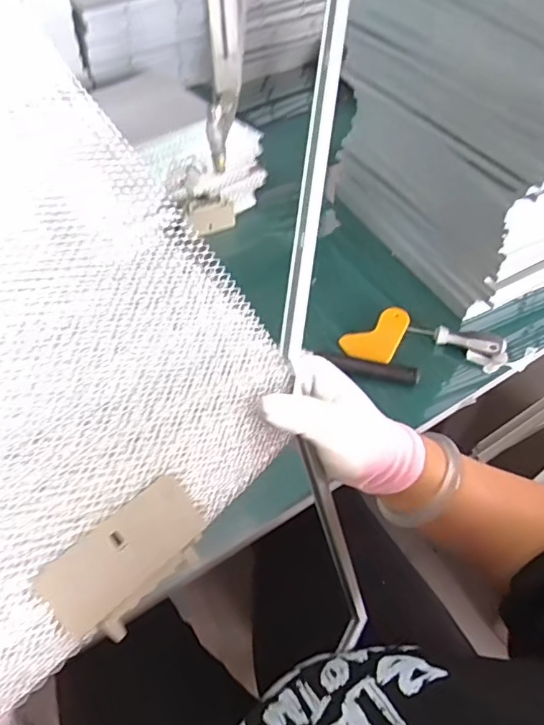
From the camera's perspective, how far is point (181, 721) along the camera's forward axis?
25.46 inches

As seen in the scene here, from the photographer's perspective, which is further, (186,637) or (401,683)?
(186,637)

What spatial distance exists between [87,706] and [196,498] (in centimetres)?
50.0

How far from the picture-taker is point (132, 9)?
3.199ft

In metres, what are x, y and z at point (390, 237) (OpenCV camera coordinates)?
(0.183, -0.193, 0.807)

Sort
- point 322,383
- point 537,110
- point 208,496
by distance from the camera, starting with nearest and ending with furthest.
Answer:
point 208,496, point 322,383, point 537,110

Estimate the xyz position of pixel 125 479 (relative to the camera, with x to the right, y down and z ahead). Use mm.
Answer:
(-79, 63, 283)

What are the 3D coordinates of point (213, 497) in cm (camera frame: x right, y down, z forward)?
(-3.4, 7.9, 30.8)

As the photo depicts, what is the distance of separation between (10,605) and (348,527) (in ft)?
1.456

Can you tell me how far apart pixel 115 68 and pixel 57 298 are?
0.683m

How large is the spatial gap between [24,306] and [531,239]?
651 mm

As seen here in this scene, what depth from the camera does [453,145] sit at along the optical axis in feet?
1.959

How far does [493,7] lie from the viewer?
511 mm

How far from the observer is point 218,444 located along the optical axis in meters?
0.313

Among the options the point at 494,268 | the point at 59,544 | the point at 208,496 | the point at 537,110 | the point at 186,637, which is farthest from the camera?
the point at 186,637

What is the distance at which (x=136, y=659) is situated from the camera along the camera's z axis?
26.37 inches

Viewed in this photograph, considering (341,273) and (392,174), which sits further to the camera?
(341,273)

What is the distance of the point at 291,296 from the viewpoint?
0.322 metres

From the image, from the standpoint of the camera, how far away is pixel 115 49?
1.011m

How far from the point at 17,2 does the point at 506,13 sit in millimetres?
792

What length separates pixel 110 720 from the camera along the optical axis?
0.629 meters

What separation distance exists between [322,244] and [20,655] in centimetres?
81.0

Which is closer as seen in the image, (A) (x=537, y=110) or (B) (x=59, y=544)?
(B) (x=59, y=544)
